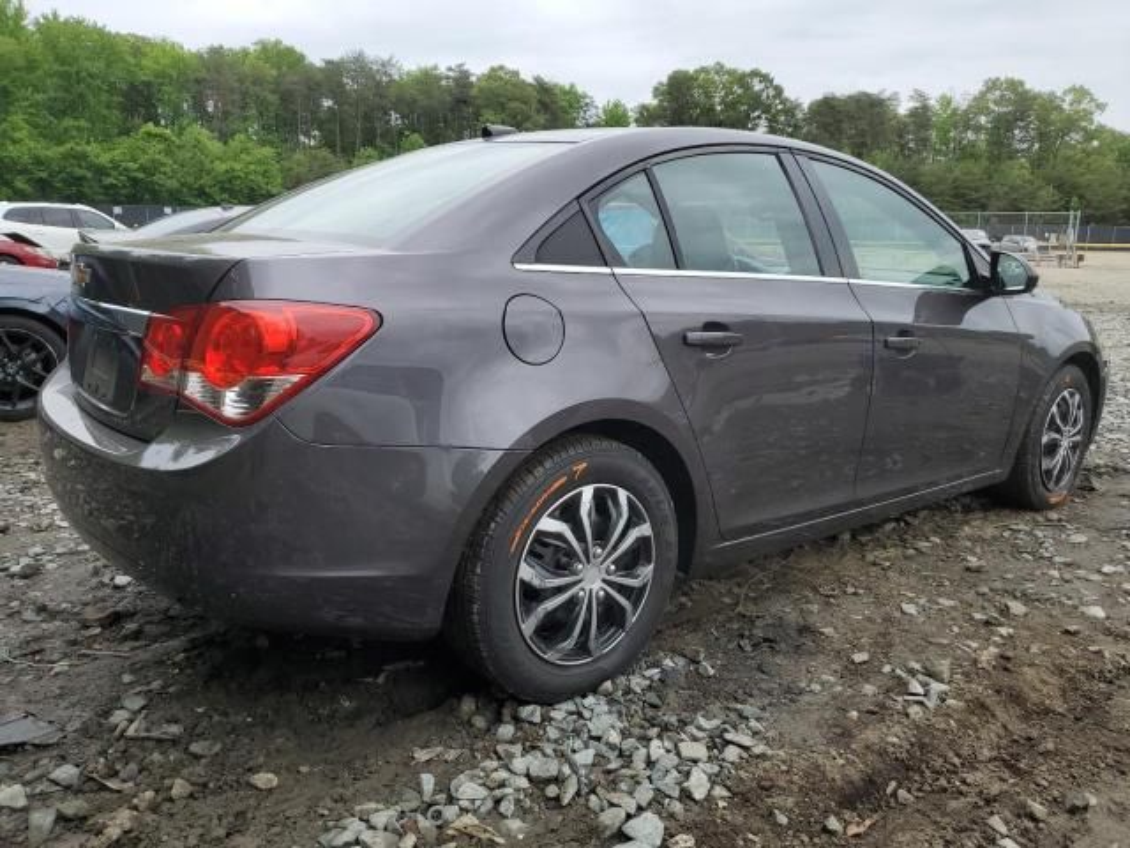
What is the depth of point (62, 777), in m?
2.312
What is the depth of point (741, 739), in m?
2.525
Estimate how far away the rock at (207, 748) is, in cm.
242.8
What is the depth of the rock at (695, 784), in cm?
233.4
